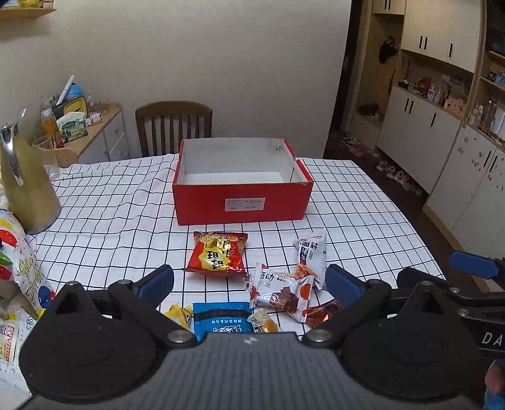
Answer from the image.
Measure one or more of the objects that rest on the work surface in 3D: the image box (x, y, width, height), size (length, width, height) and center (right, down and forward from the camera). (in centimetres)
white snack packet: [248, 263, 66, 60], [10.1, 6.3, 4.8], [4.3, 14.4, 35.7] cm

